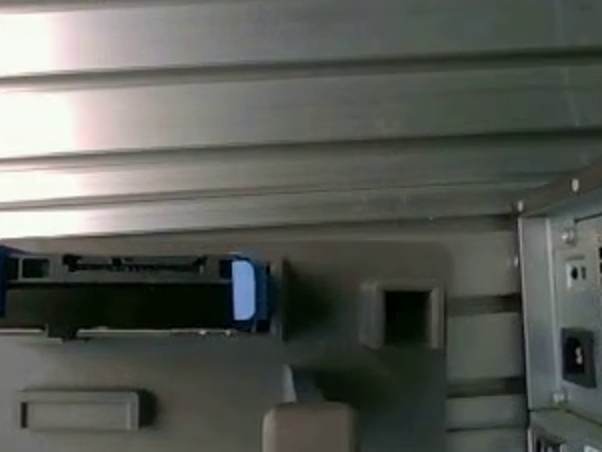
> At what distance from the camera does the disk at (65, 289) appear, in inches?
9
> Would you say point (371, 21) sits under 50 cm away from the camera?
Yes.
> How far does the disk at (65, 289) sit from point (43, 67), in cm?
20
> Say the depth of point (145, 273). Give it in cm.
23
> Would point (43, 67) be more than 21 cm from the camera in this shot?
Yes.
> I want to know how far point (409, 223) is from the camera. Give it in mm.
385
